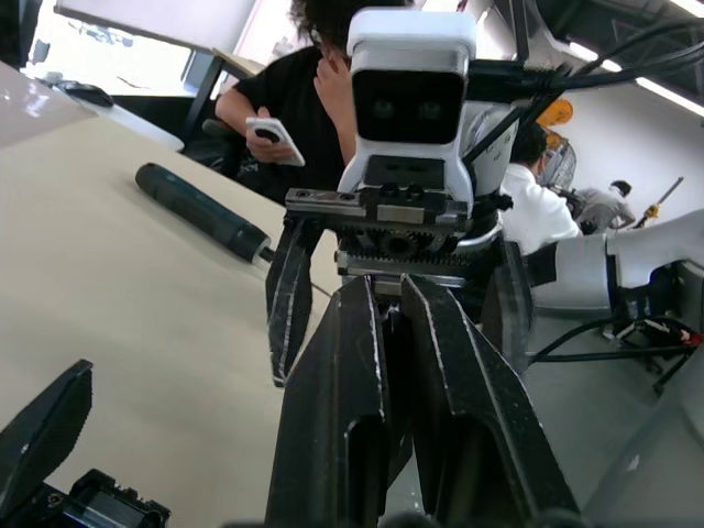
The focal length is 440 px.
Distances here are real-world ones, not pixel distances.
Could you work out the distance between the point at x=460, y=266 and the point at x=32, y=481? about 15.6 centimetres
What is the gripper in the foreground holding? Nothing that can be seen.
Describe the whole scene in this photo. A robot gripper with dark jaws is in the foreground beside a pale tabletop, with another white and black robot gripper facing the camera. A dark, cylindrical handheld tool lies on the table. Behind the equipment, a person in a black top holds a phone, and other people are further back in the room.
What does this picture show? It shows robot arms with grippers next to a pale table in a busy indoor workspace with people in the background.
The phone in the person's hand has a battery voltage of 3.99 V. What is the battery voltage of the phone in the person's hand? 3.99 V
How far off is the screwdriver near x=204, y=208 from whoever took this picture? about 47.9 centimetres
